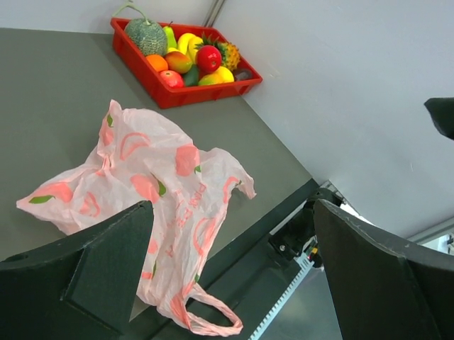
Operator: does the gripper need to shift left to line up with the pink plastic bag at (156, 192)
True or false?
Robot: true
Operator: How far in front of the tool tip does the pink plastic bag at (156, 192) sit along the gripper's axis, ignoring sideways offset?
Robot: 18.3 centimetres
